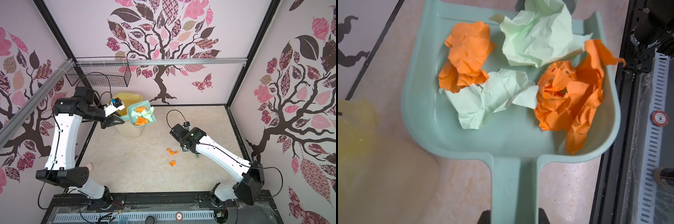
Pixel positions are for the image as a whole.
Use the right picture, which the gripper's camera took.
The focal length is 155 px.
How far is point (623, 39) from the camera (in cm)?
45.3
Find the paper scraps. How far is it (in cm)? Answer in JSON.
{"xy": [566, 103], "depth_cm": 12.5}
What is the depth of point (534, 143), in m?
0.127
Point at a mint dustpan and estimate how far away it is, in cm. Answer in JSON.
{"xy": [502, 139], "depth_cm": 12.7}
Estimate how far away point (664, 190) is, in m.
0.362
